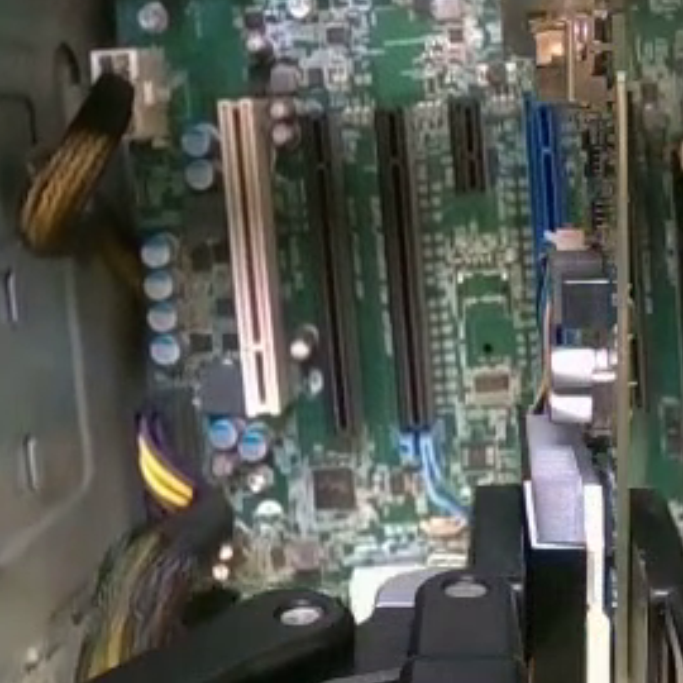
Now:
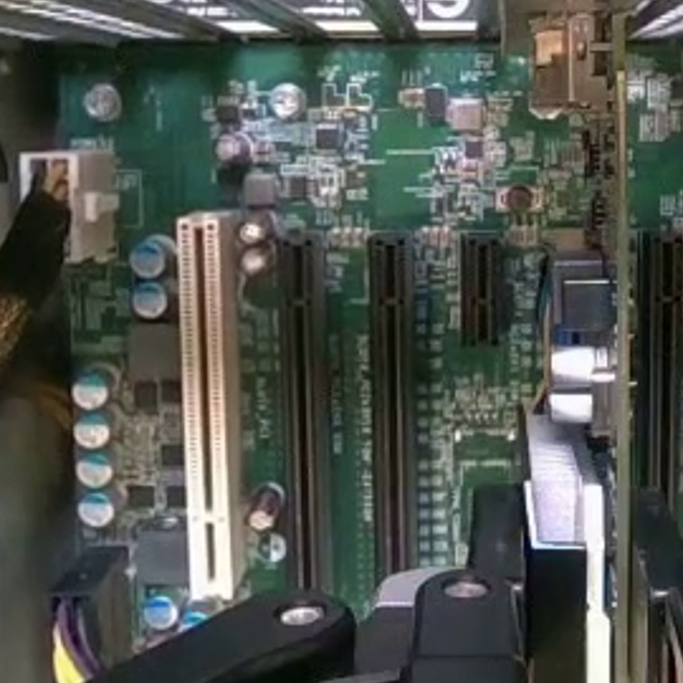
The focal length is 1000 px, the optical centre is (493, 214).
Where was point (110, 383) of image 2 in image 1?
[171, 248]
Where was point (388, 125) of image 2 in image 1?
[384, 21]
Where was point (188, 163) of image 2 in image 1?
[224, 62]
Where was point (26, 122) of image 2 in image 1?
[92, 36]
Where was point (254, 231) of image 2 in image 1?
[280, 109]
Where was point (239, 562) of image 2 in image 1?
[284, 389]
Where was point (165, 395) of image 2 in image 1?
[216, 256]
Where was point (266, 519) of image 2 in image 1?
[305, 349]
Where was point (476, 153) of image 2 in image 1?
[458, 38]
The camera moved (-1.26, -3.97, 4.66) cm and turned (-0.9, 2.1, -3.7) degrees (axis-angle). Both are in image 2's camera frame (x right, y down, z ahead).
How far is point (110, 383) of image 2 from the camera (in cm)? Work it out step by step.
Match in image 1: (171, 248)
Lens distortion: small
Without the rotation = (171, 248) rotated by (0.9, -2.1, 3.7) degrees = (129, 210)
Shift in y = 210 - 383 = -173 px
Pixels from centre = 210 - 214 = -4 px
Depth = (focal length × move down - pixels from centre × move ahead) / shift = (1000 × (-3.97) - (-4) × 4.66) / (-173) = (-3970 - (-18.64)) / (-173) = -3951.36 / (-173) = 22.8 cm
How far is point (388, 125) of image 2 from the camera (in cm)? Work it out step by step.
Match in image 1: (384, 21)
Lens distortion: small
Without the rotation = (384, 21) rotated by (0.9, -2.1, 3.7) degrees = (360, -4)
Shift in y = -4 - 125 = -129 px
Pixels from centre = -4 - 214 = -218 px
Depth = (focal length × move down - pixels from centre × move ahead) / shift = (1000 × (-3.97) - (-218) × 4.66) / (-129) = (-3970 - (-1015.88)) / (-129) = -2954.12 / (-129) = 22.9 cm
